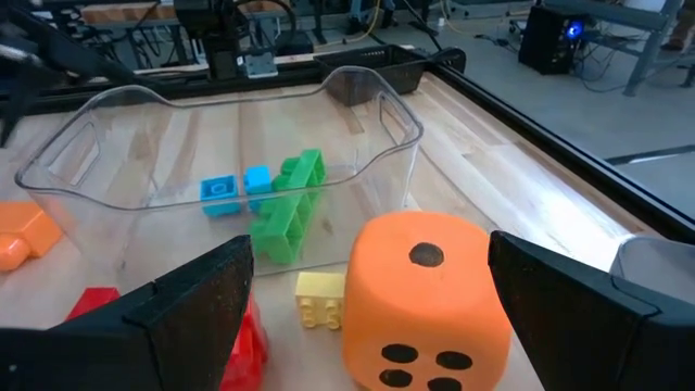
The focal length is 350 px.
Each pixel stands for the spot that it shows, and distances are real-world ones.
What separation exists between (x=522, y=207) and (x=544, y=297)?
286mm

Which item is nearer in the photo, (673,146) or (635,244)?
(635,244)

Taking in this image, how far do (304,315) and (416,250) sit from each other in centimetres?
9.8

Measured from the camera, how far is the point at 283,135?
0.47 m

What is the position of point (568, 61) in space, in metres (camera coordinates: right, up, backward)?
(1.876, 1.113, -2.938)

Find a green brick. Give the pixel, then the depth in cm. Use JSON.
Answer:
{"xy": [288, 202], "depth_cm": 22.6}

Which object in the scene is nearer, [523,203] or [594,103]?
[523,203]

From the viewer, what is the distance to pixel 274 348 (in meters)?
0.24

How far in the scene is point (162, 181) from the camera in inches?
15.09

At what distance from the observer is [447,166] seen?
399 millimetres

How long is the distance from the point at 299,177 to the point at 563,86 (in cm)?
312.2

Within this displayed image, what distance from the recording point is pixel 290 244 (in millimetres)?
256

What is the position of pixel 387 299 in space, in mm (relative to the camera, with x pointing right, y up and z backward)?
(19, -48, -162)

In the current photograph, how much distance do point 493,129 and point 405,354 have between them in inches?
14.88

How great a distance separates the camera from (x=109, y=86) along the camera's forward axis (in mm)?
574

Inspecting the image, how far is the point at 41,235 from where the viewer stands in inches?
11.73

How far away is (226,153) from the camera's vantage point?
433mm

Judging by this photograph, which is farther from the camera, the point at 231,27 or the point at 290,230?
the point at 231,27
